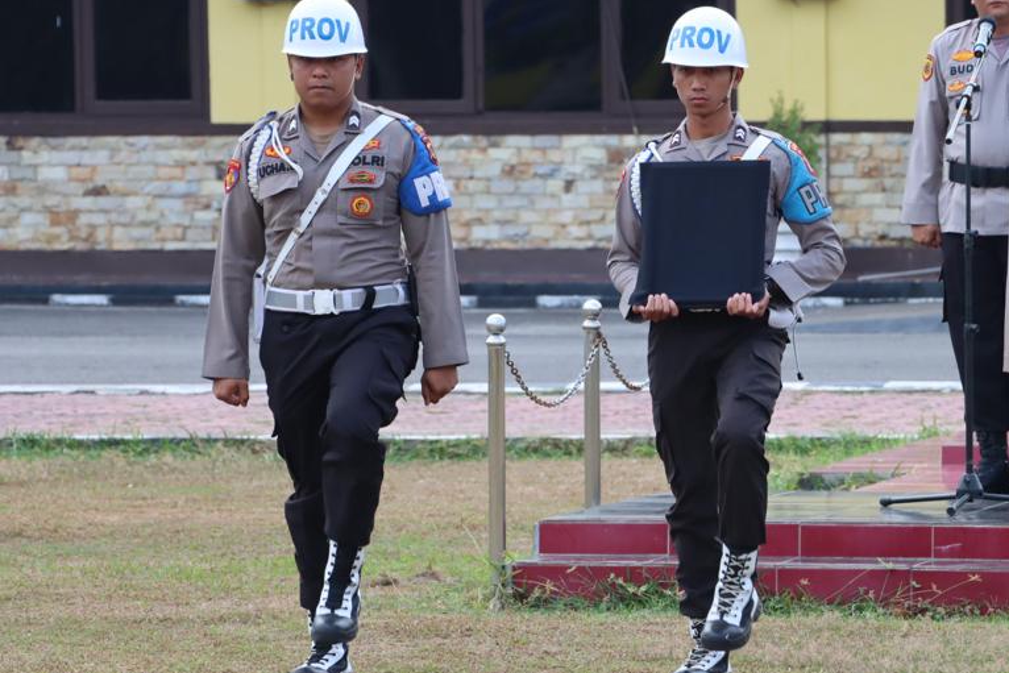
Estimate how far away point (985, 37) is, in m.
18.516
